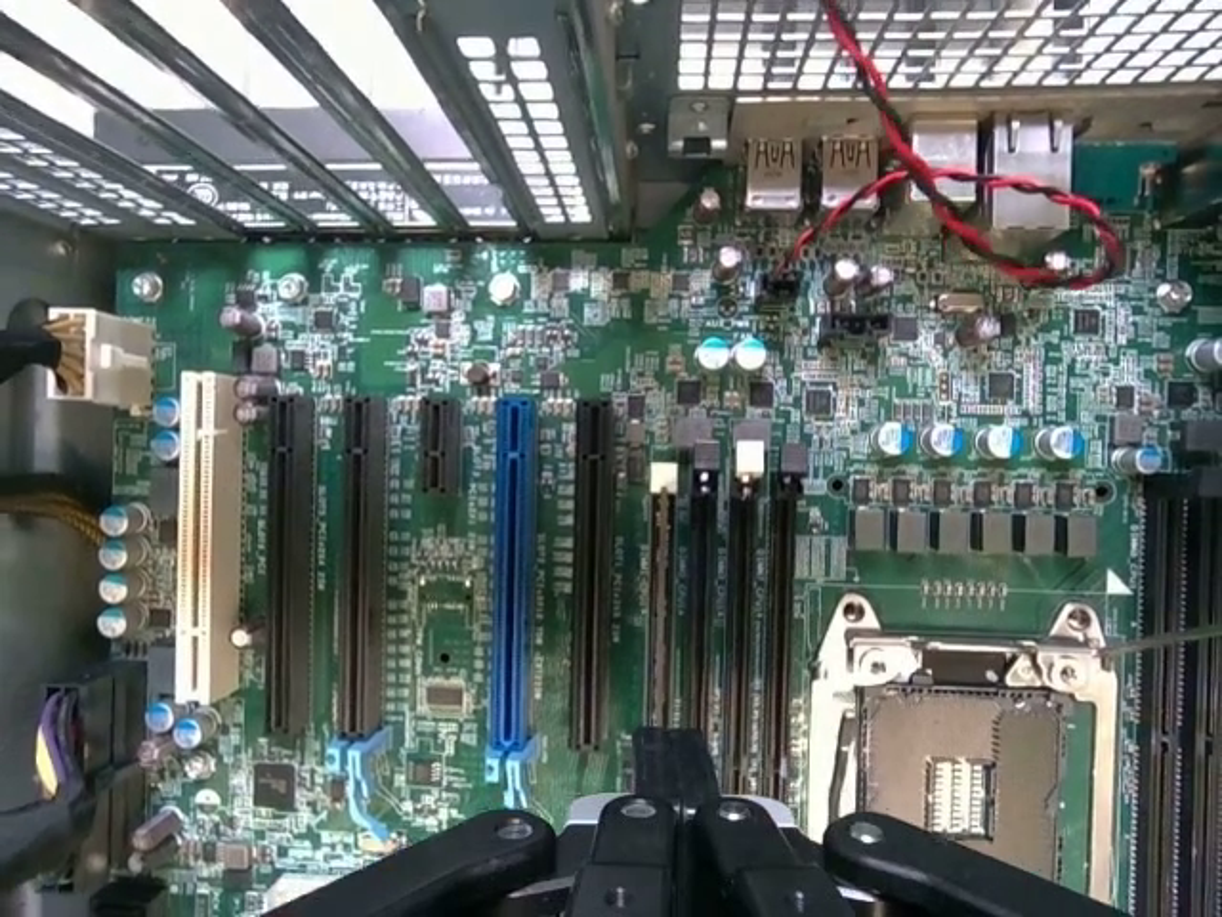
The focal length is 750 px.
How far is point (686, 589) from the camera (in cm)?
19.7
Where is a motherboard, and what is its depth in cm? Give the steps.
Pixel: (575, 575)
Endpoints: (113, 532), (1144, 526)
Span in the image = sqrt((1144 - 113)**2 + (532 - 526)**2) = 1031 px
Physical span ~ 27.0 cm
Depth = focal length * physical span / span in the image = 750 * 27.0 / 1031 = 19.6 cm
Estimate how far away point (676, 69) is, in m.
0.151
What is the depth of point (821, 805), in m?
0.195
